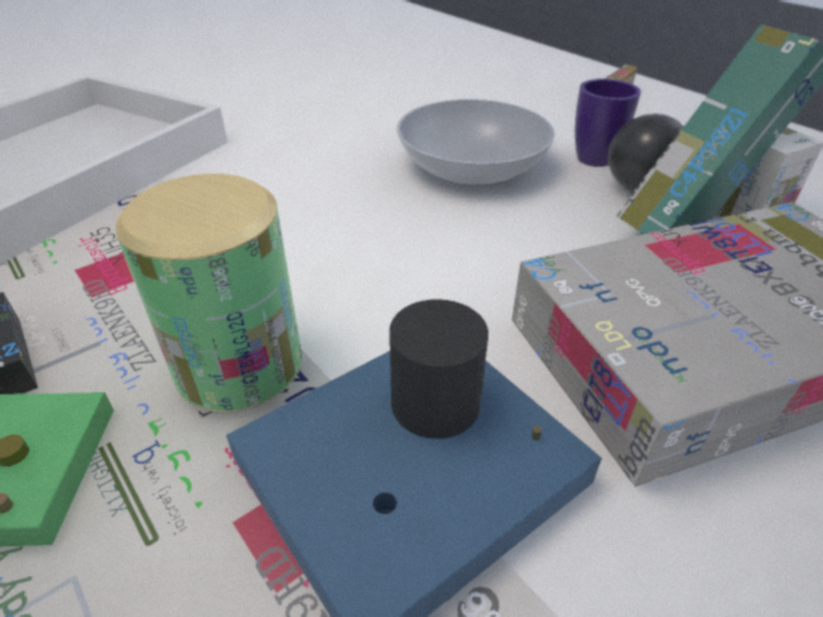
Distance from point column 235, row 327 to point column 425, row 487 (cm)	11.7 centimetres
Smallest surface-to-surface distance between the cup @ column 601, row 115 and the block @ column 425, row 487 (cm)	28.1 centimetres
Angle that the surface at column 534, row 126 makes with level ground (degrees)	64 degrees
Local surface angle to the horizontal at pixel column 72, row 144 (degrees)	0 degrees
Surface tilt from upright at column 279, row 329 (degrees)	0 degrees
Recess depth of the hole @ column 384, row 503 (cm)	1.4 centimetres
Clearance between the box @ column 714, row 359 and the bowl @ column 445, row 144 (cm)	13.7 centimetres
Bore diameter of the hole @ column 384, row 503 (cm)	1.1 centimetres
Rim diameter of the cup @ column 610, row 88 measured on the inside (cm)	4.5 centimetres
